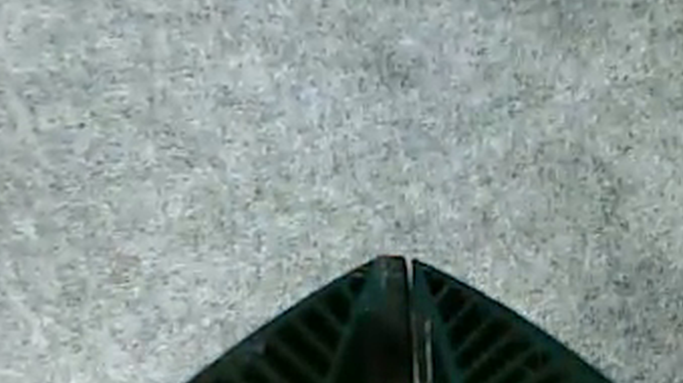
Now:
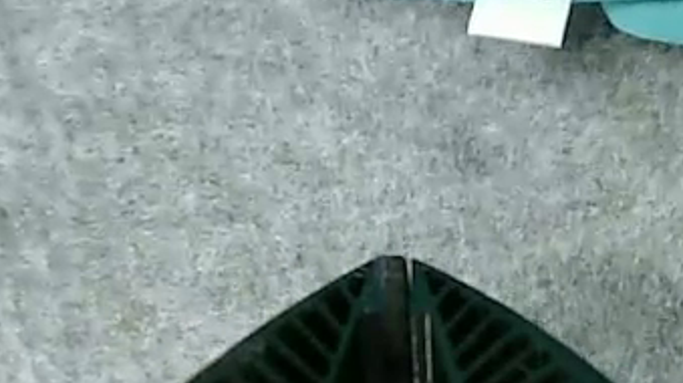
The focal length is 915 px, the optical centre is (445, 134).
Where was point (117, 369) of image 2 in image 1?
[116, 320]
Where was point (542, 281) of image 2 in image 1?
[484, 179]
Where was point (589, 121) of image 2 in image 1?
[496, 20]
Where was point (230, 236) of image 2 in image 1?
[192, 181]
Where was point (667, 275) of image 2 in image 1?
[599, 155]
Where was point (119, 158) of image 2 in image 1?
[80, 123]
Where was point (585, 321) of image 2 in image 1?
[530, 211]
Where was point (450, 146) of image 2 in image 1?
[373, 64]
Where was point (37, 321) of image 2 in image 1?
[37, 286]
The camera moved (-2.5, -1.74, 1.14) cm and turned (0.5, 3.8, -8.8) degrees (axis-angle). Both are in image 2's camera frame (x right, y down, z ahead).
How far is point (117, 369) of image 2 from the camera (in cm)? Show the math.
In image 1: (116, 320)
Lens distortion: small
Without the rotation = (116, 320) rotated by (-0.5, -3.8, 8.8) degrees = (19, 275)
Shift in x = 19 - 117 = -98 px
Pixels from centre = 19 - 445 = -426 px
Depth = (focal length × move right - pixels from centre × move ahead) / shift = (915 × (-2.5) - (-426) × 1.14) / (-98) = (-2287.5 - (-485.64)) / (-98) = -1801.86 / (-98) = 18.4 cm
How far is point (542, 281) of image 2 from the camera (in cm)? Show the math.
In image 1: (484, 179)
Lens distortion: small
Without the rotation = (484, 179) rotated by (-0.5, -3.8, 8.8) degrees = (416, 188)
Shift in x = 416 - 542 = -126 px
Pixels from centre = 416 - 445 = -29 px
Depth = (focal length × move right - pixels from centre × move ahead) / shift = (915 × (-2.5) - (-29) × 1.14) / (-126) = (-2287.5 - (-33.06)) / (-126) = -2254.44 / (-126) = 17.9 cm
